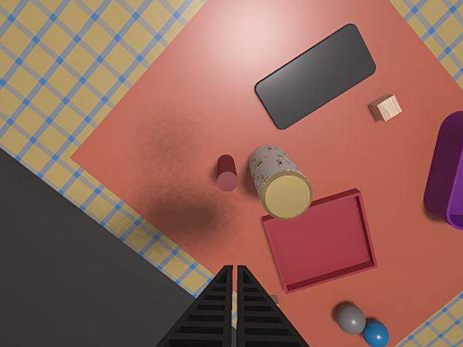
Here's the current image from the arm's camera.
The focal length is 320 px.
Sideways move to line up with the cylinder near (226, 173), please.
For the cylinder near (226, 173): 0.011 metres left.

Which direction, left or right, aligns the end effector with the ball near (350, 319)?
Hmm, right.

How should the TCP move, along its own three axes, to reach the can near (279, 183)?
Should be 0.042 metres right, 0.006 metres up and 0.146 metres forward.

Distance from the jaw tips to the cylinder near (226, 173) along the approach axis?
That'd be 0.191 metres.

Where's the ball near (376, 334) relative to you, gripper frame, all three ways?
That's 0.211 metres right, 0.270 metres down and 0.256 metres forward.

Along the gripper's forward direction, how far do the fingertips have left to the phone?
The phone is 0.275 metres ahead.

